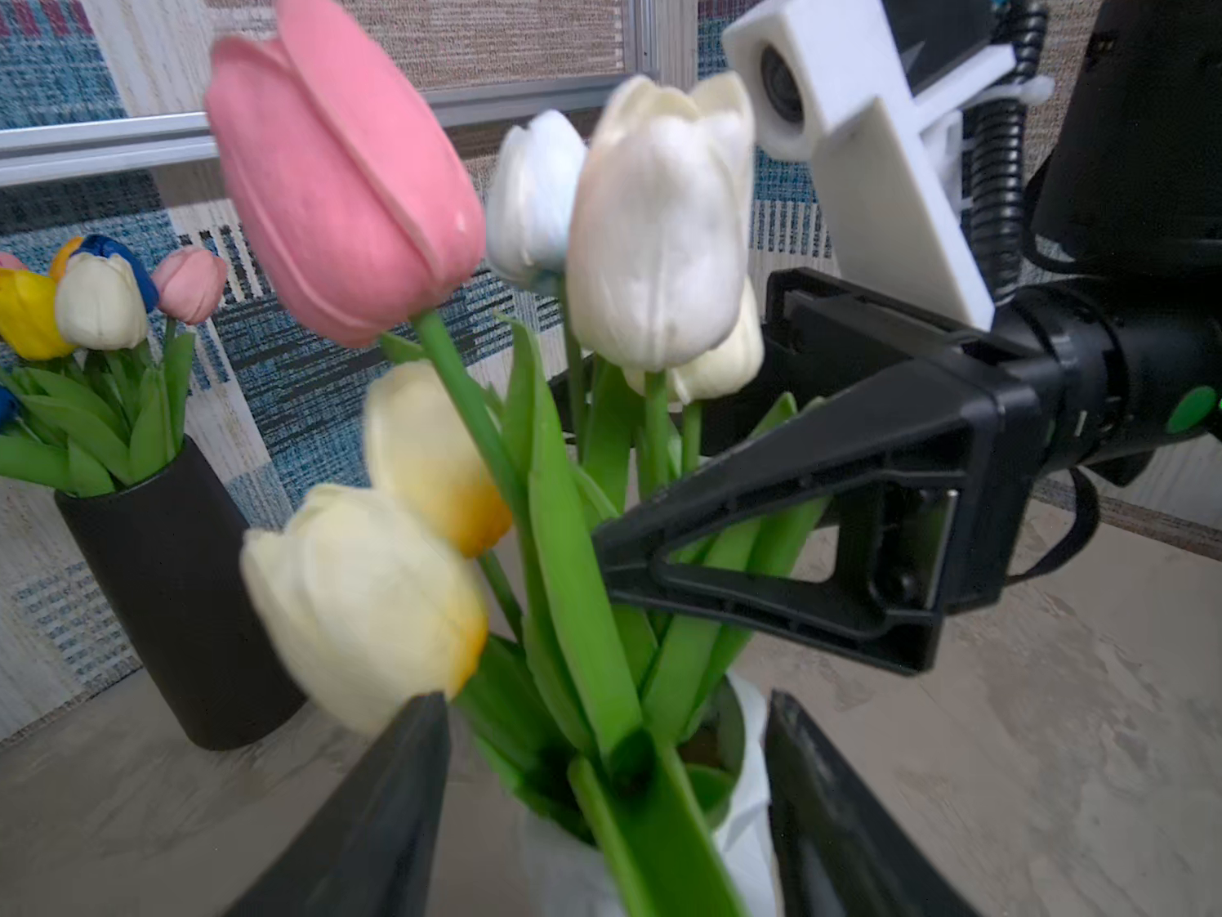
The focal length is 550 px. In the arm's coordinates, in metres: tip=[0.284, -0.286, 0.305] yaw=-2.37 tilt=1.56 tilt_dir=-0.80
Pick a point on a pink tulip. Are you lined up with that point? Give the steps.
Pink tulip: at (349, 186)
Going straight down, the gripper lands: below the picture
Offset right in the picture ≈ -0.032 m
Offset up in the picture ≈ 0.034 m
Picture right, in the arm's axes = (cos(yaw), sin(yaw)) = (cos(-2.37), sin(-2.37)) = (-0.717, -0.697)
Picture up, in the arm's axes = (-sin(yaw), cos(yaw)) = (0.697, -0.717)
Move = offset right × picture right + offset up × picture up = -0.032 × (-0.717, -0.697) + 0.034 × (0.697, -0.717) = (0.047, -0.002) m
Target = tip + move = (0.284, -0.286) + (0.047, -0.002) = (0.331, -0.288) m
Distance to move = √(0.047² + (-0.002)²) = 0.047 m
Lined up (within 0.02 m)? 0.047 ≥ 0.02, so no
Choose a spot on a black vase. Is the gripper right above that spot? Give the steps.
Black vase: at (158, 537)
Going straight down, the gripper lands: below the picture
Offset right in the picture ≈ -0.274 m
Offset up in the picture ≈ 0.206 m
Picture right, in the arm's axes = (cos(yaw), sin(yaw)) = (cos(-2.37), sin(-2.37)) = (-0.717, -0.697)
Picture up, in the arm's axes = (-sin(yaw), cos(yaw)) = (0.697, -0.717)
Move = offset right × picture right + offset up × picture up = -0.274 × (-0.717, -0.697) + 0.206 × (0.697, -0.717) = (0.340, 0.043) m
Target = tip + move = (0.284, -0.286) + (0.340, 0.043) = (0.624, -0.243) m
Distance to move = √(0.340² + 0.043²) = 0.343 m
Lined up (within 0.02 m)? 0.343 ≥ 0.02, so no
